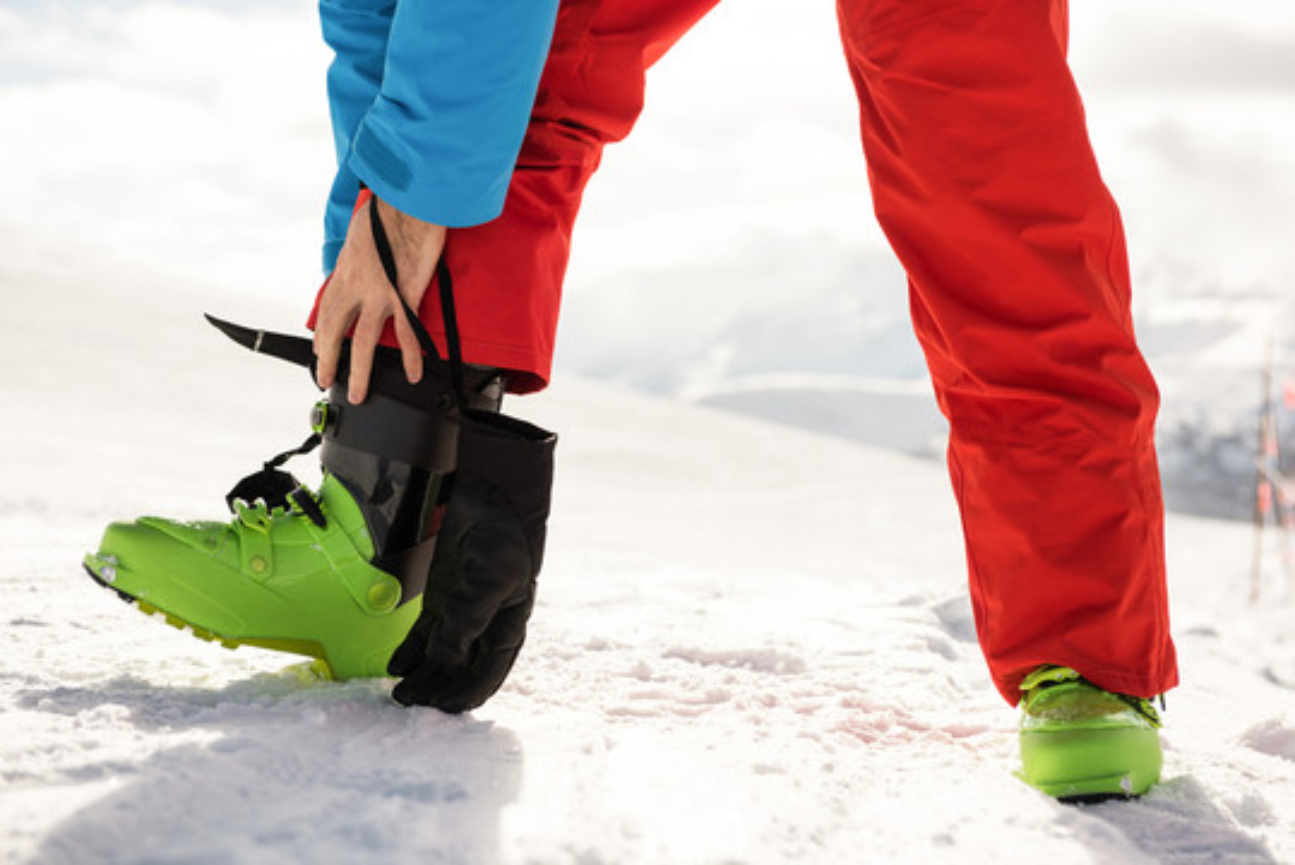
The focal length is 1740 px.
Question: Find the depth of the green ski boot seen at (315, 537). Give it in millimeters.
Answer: Somewhere near 1519 mm.

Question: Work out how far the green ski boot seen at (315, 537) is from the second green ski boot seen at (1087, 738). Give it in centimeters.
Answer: Roughly 66.9 cm.

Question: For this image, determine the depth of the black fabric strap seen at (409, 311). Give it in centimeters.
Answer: I'd estimate 143.2 cm.

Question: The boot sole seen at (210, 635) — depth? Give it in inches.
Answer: Roughly 58.9 in.

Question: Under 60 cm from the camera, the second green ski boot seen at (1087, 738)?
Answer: no

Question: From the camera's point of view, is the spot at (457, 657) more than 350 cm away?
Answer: no

